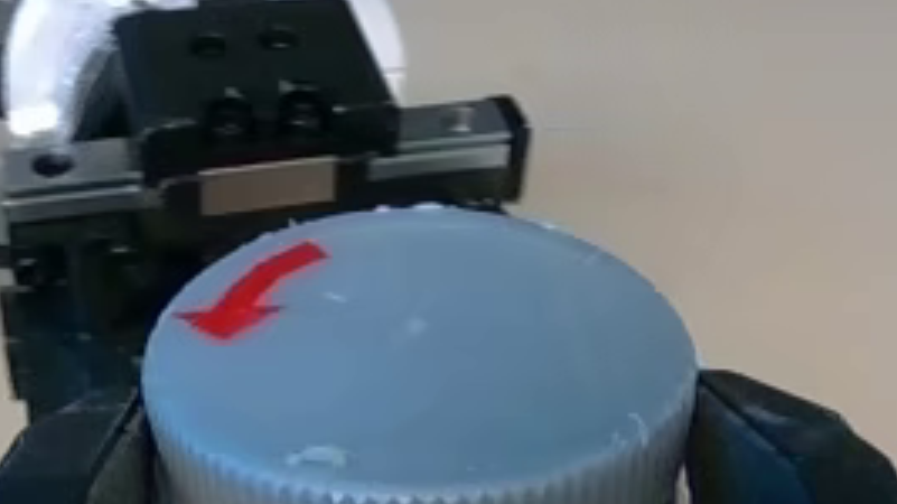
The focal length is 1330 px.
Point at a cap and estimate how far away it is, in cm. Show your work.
Position in the image: (424, 394)
Endpoints: (146, 398), (693, 398)
Span in the image = 693 - 146 = 547 px
Actual span ≈ 4.8 cm
Distance = focal length · actual span / span in the image = 1330 · 4.8 / 547 = 11.7 cm
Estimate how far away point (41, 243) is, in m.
0.19
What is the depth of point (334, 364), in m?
0.12
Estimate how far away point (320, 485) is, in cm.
11.1
